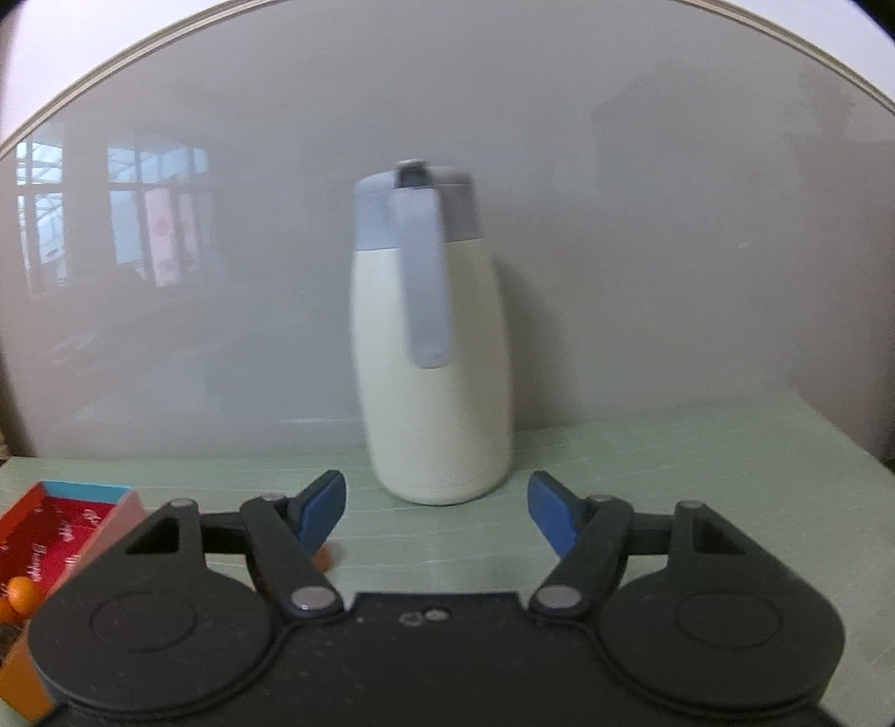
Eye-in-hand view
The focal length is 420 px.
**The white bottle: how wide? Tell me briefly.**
I'd put it at 0.121m.

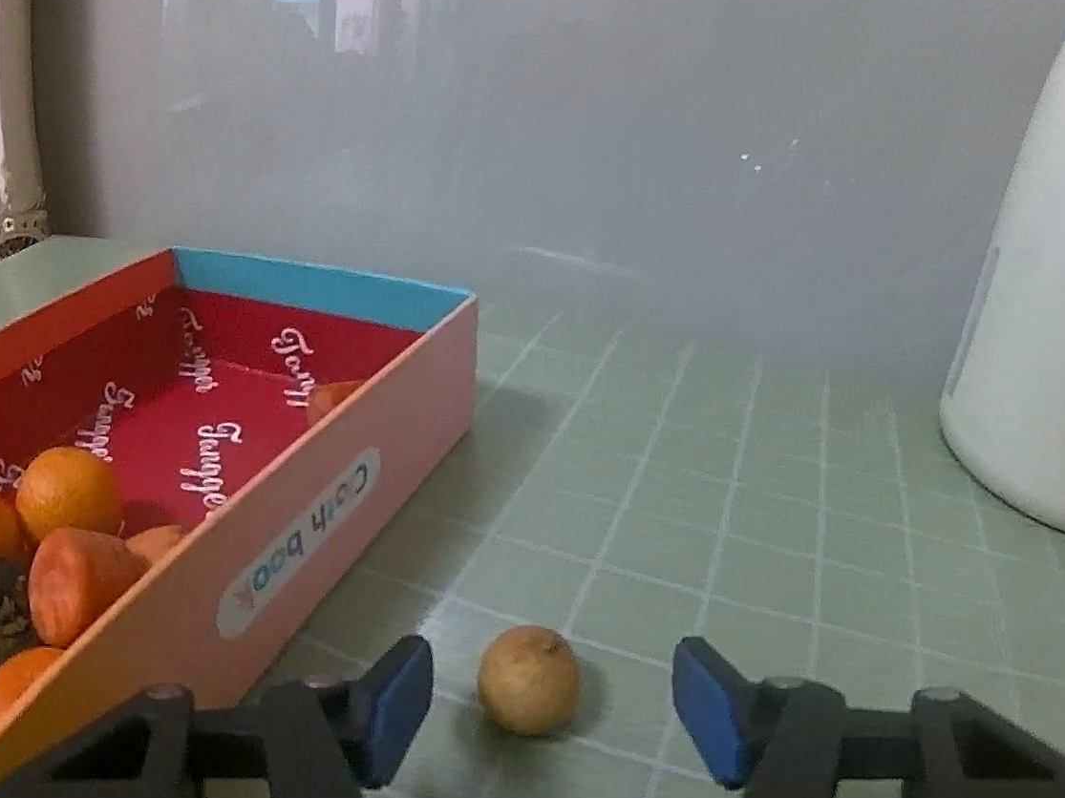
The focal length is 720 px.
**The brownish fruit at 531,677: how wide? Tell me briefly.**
I'd put it at 0.024m.

